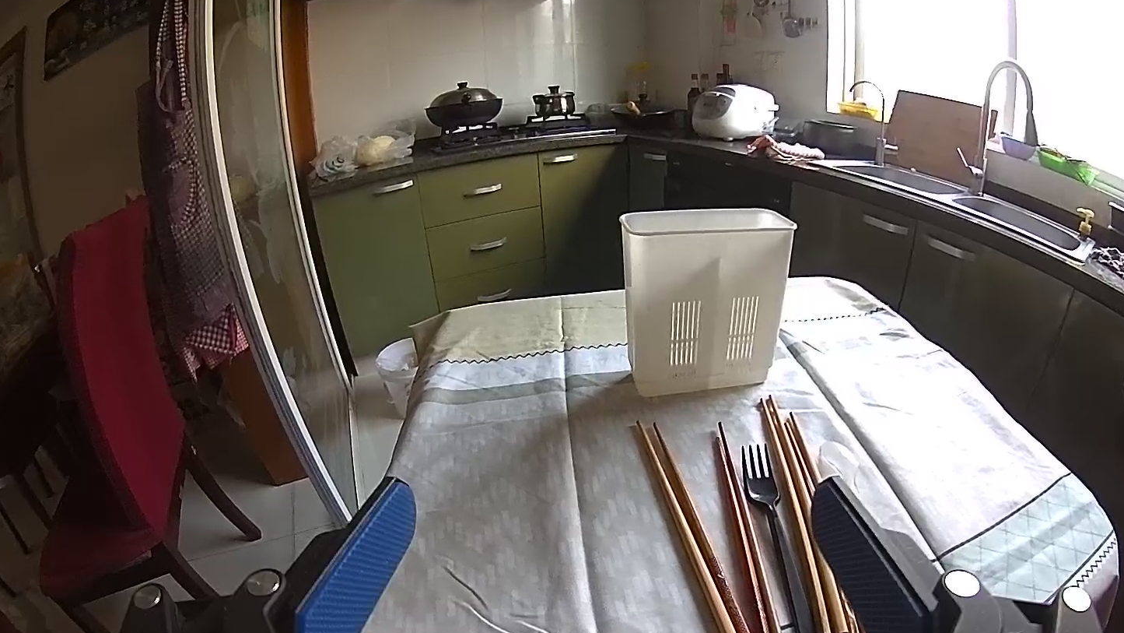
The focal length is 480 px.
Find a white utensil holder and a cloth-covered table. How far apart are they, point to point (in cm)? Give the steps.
White utensil holder: pixel (706, 300), depth ≈ 39.2 cm
Cloth-covered table: pixel (491, 540), depth ≈ 30.4 cm
Offset across the image ≈ 23.6 cm
Depth offset = 39.2 − 30.4 = 8.8 cm
Total distance = √(offset across the image² + depth offset²) = √(23.6² + 8.8²) = 25.2 cm
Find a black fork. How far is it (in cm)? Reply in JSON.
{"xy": [772, 525], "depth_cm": 30.2}
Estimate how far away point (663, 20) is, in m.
2.038
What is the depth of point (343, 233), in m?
1.485
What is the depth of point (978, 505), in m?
0.288
